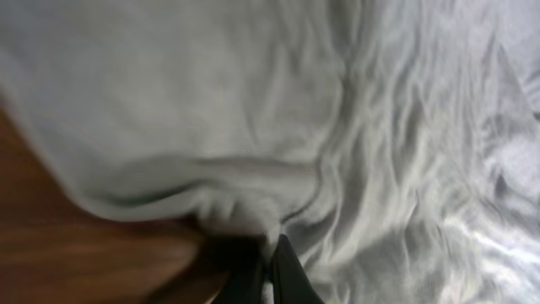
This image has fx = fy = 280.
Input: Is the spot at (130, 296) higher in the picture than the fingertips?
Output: Nope
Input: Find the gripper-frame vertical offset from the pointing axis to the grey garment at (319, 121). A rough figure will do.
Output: Up 3 cm
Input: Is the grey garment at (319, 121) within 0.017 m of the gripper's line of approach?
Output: Nope
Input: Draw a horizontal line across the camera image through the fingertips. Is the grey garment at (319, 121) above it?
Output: Yep
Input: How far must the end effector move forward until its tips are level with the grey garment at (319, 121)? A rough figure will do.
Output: 5 cm
